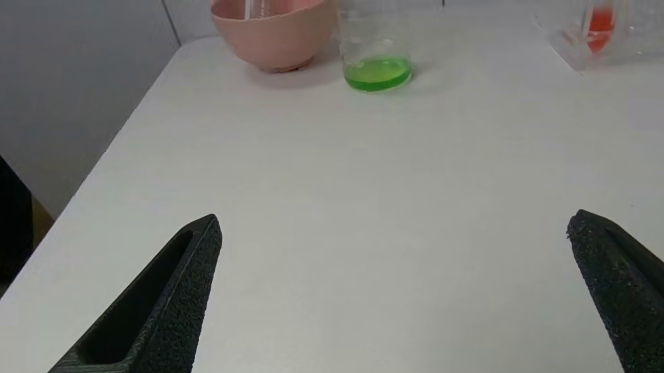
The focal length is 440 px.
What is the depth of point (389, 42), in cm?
44.5
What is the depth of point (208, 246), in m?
0.11
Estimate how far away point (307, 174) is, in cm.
37.6
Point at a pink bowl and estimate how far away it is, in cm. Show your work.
Pixel: (277, 41)
Opposite edges: (221, 36), (329, 36)
Size in pixels = 329 − 221 = 108 px
Physical size ≈ 12.3 cm
Distance = focal length × physical size ÷ size in pixels = 440 × 12.3 ÷ 108 = 50.1 cm
